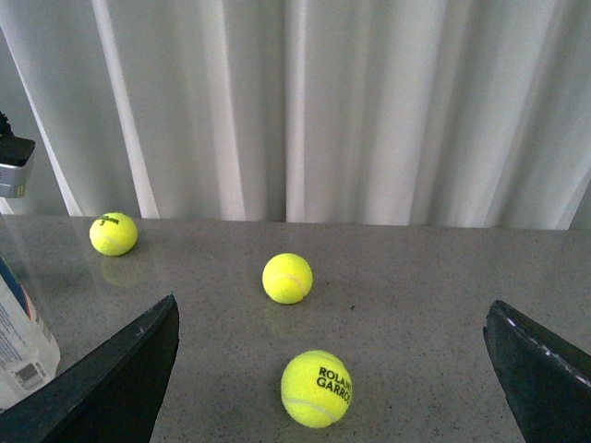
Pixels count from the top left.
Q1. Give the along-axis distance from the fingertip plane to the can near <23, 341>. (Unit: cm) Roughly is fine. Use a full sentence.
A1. In the gripper's forward direction, the gap from the tips to the can near <23, 341> measures 15 cm.

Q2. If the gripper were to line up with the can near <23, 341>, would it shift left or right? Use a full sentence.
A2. Relative to the end effector, the can near <23, 341> falls on the left.

